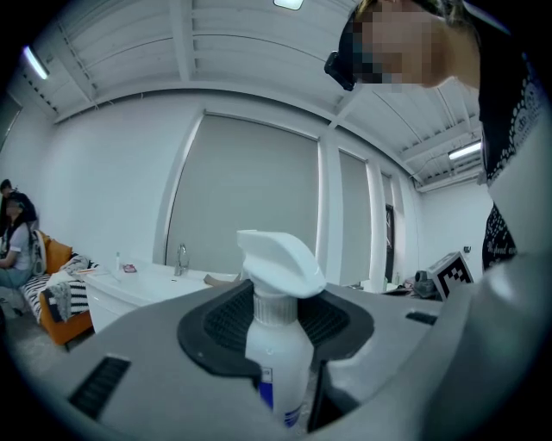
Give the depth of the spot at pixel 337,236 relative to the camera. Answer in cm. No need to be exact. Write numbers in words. One hundred thirty-five centimetres
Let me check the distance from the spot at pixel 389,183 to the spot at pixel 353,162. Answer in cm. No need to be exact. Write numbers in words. One hundred seventeen centimetres
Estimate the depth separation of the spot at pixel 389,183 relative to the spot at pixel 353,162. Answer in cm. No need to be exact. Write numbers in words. Thirty-two centimetres
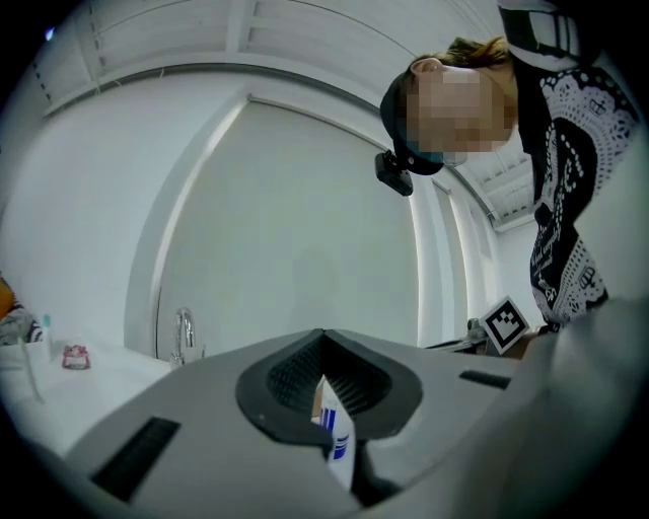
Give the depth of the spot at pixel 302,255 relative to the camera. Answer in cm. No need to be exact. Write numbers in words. Seventy-six centimetres
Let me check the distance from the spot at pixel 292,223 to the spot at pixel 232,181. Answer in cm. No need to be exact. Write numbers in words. Forty centimetres
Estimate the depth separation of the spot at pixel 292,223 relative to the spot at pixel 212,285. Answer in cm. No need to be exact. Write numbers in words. Twenty centimetres
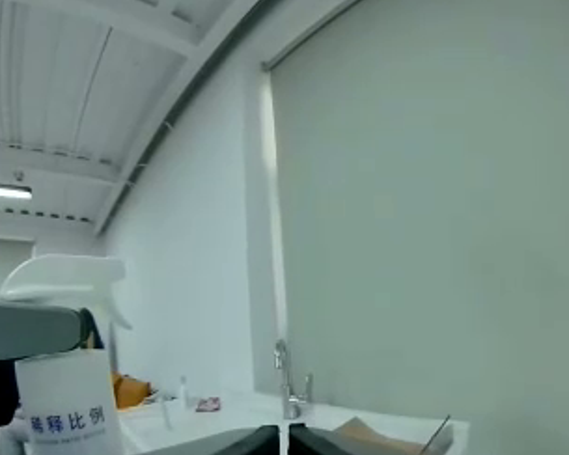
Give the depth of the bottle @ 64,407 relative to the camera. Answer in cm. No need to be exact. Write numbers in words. Eleven centimetres
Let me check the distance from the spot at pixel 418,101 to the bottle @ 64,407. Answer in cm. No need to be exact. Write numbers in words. One hundred sixteen centimetres
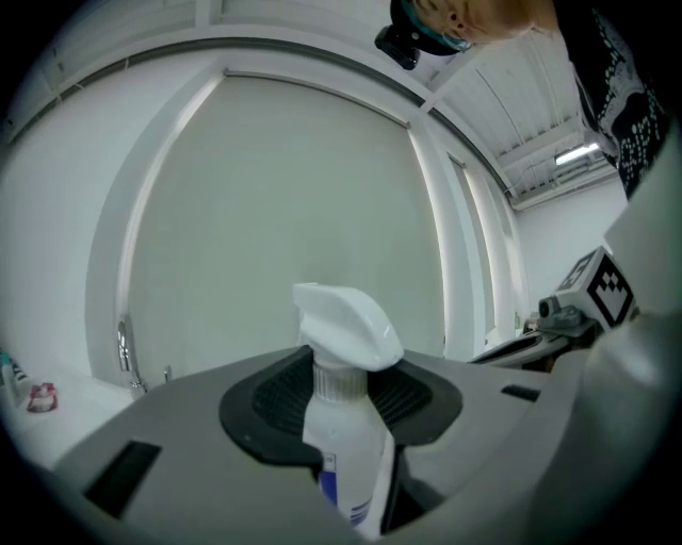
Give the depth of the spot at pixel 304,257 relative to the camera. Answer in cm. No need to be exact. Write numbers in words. Sixty centimetres
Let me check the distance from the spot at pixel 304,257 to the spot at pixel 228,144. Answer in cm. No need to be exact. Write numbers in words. Sixty-four centimetres
